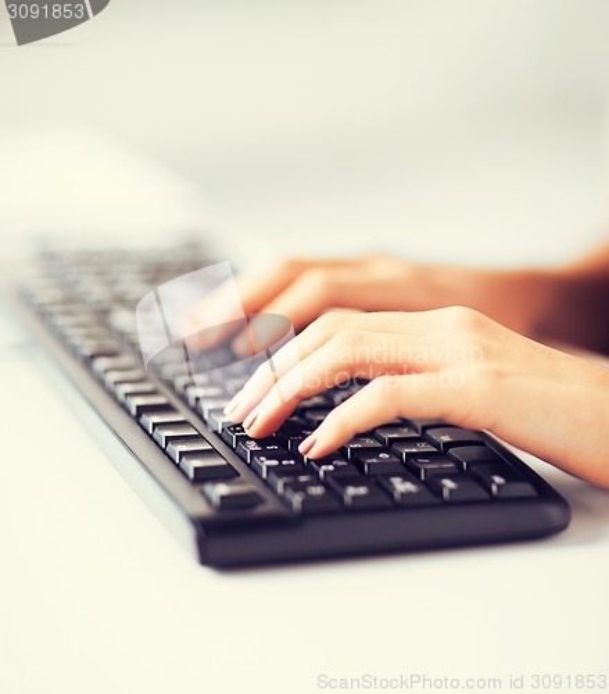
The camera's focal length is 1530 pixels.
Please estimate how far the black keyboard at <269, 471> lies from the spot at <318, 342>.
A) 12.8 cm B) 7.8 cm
A

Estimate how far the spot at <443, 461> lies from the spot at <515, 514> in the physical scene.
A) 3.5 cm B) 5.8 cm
B

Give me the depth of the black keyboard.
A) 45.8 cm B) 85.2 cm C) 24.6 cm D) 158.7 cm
B

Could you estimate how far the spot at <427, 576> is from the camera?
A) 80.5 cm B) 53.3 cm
A

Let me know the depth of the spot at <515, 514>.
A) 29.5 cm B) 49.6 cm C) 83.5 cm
C

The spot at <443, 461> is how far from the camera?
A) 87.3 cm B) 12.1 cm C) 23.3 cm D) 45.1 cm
A

